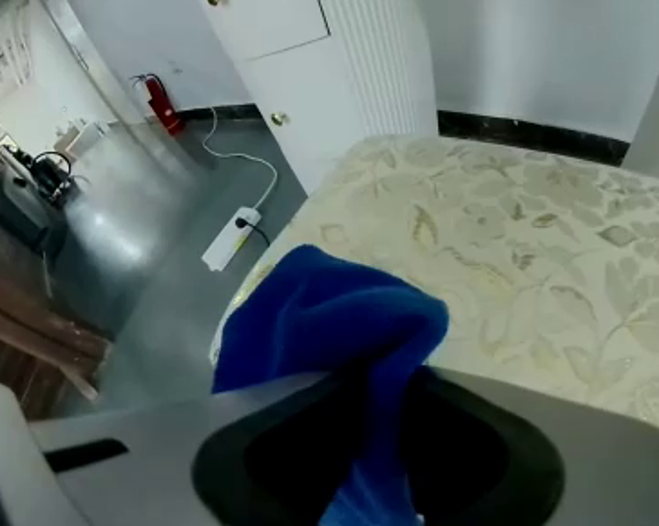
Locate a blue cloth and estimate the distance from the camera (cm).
(332, 319), 9.1 cm
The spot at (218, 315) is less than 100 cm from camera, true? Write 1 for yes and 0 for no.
1
